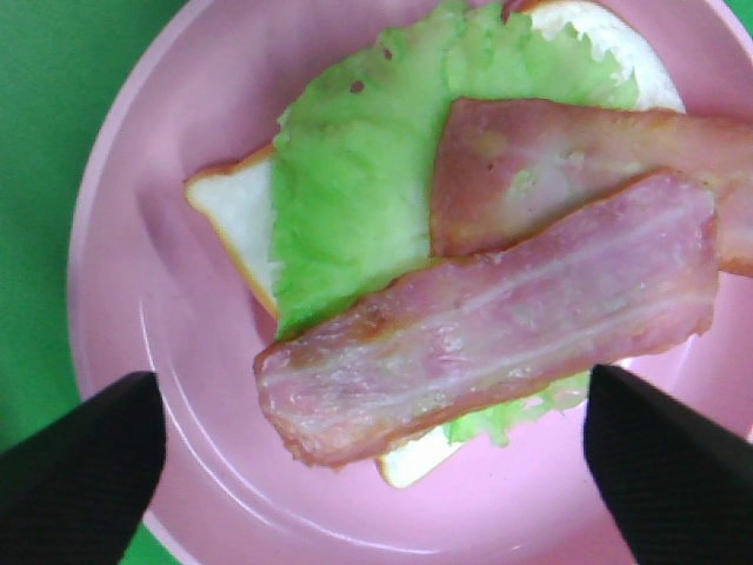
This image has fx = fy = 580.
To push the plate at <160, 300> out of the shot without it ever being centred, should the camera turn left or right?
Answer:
right
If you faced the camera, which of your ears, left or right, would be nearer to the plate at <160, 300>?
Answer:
right
